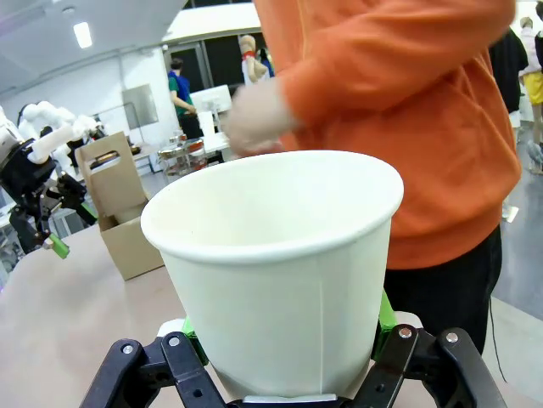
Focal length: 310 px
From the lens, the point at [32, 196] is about 35.1 centimeters away.
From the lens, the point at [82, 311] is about 39.4 centimeters away.
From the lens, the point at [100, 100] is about 517.1 centimeters away.
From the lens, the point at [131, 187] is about 50.9 centimeters away.
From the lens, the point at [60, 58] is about 390.3 centimeters away.
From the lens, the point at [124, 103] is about 540.7 centimeters away.
